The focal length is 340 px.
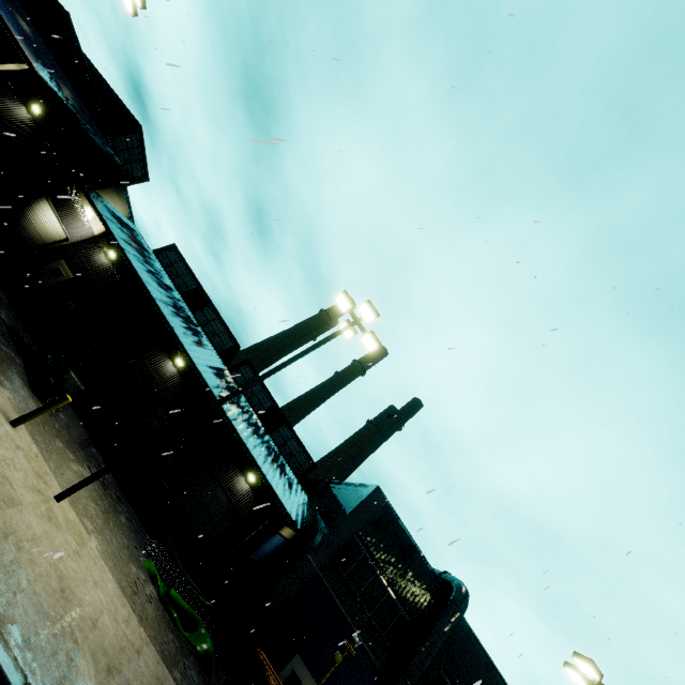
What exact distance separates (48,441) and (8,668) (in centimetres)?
815

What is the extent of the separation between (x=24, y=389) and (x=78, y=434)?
13.6 ft

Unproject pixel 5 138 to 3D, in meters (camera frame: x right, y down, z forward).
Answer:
(-18.44, -11.17, 18.77)

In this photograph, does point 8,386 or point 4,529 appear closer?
point 4,529

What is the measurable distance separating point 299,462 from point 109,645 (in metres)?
22.3

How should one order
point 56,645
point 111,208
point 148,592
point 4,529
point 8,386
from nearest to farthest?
point 56,645 < point 4,529 < point 8,386 < point 148,592 < point 111,208

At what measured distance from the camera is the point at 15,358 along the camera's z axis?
1210 cm

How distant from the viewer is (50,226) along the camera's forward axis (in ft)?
72.2

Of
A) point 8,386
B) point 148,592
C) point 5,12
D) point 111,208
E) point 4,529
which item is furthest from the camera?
point 111,208

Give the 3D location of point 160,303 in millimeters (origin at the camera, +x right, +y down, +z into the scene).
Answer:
(-10448, -2237, 19609)

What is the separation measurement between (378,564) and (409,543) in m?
2.16

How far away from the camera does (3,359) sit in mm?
10828

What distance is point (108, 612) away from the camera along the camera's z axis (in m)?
7.16

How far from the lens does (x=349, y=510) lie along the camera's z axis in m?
18.5

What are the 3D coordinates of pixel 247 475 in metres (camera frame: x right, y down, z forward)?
(-6.53, 9.19, 23.62)

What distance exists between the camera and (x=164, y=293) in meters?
21.8

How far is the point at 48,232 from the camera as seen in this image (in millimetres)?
22344

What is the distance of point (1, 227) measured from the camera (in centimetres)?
2009

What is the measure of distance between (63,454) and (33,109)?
21.1m

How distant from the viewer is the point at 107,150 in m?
19.5

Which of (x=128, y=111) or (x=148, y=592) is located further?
(x=128, y=111)

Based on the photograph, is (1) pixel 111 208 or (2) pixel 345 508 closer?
(2) pixel 345 508

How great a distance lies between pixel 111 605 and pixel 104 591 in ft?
1.11
